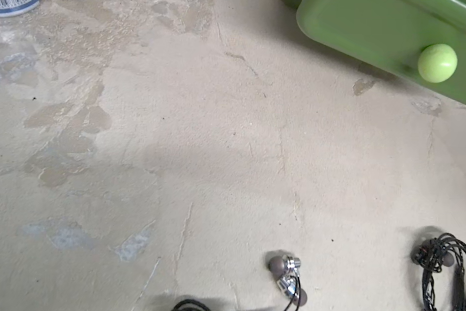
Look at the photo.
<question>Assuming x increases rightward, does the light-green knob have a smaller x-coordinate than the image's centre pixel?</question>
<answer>no</answer>
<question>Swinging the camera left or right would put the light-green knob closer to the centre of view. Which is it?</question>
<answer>right</answer>
